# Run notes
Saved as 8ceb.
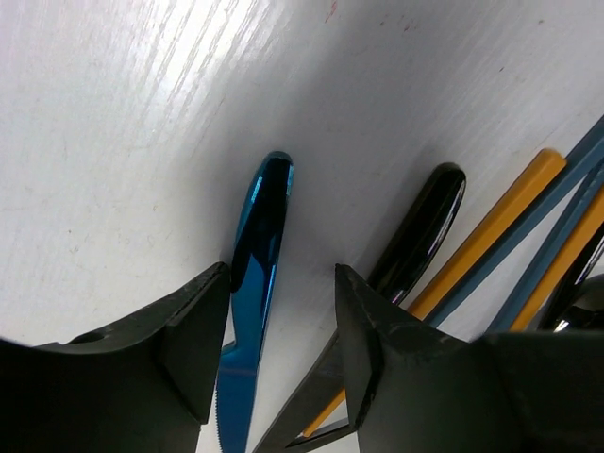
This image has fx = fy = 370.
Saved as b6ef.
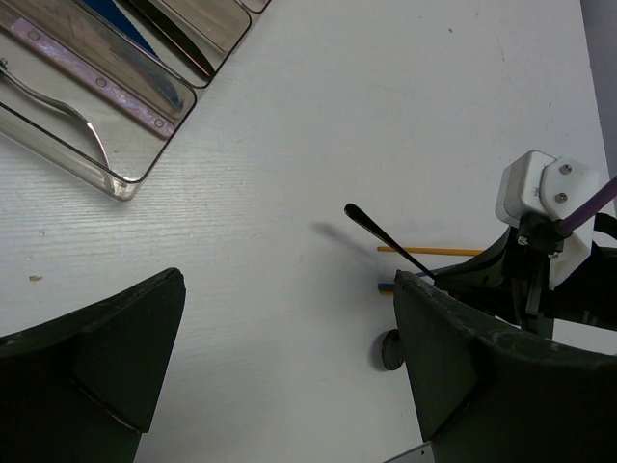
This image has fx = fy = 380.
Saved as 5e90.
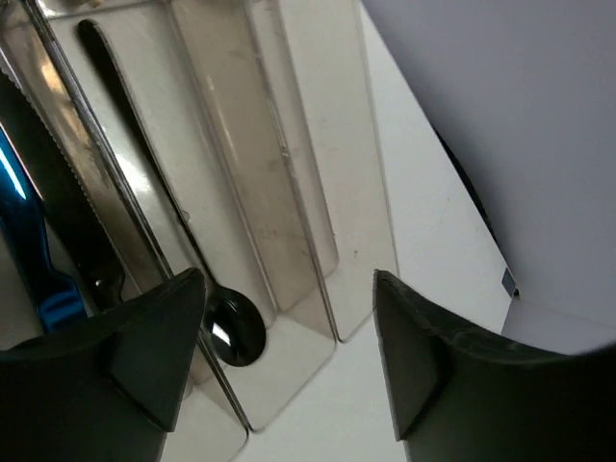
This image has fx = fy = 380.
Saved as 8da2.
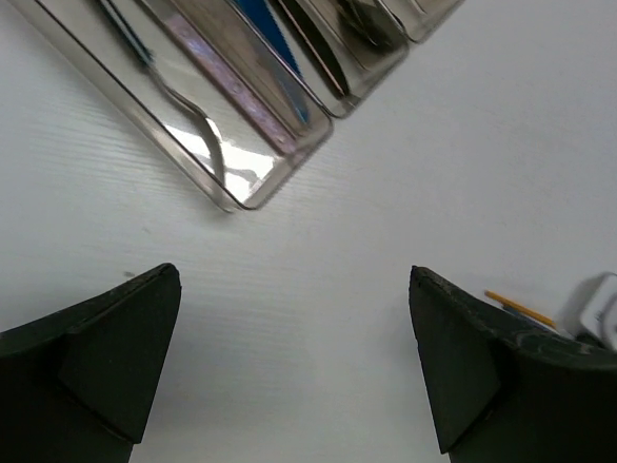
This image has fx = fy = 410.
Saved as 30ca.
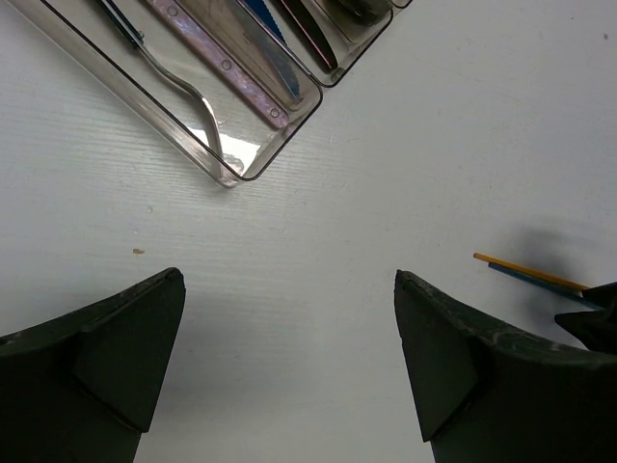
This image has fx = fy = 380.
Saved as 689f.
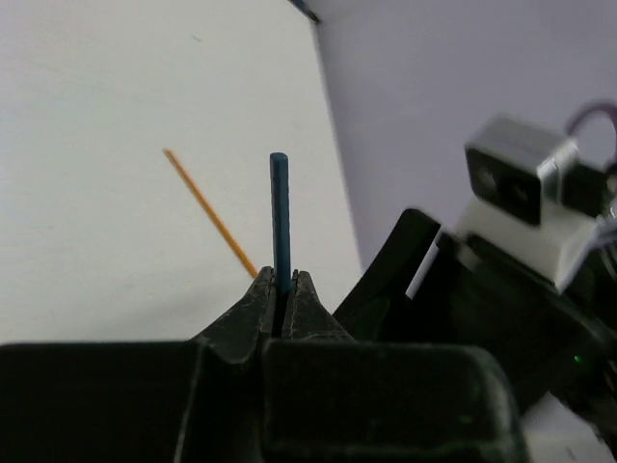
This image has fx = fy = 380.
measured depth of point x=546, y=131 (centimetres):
17
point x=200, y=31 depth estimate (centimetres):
46
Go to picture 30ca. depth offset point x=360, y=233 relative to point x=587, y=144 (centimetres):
-10
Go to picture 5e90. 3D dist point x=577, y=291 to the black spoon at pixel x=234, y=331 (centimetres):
70
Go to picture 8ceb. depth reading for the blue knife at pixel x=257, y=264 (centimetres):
14
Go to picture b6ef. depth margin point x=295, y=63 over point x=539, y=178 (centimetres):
15
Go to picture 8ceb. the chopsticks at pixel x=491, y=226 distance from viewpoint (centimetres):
13
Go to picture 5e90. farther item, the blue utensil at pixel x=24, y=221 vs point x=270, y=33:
point x=270, y=33
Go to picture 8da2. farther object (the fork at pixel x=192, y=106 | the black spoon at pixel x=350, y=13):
black spoon
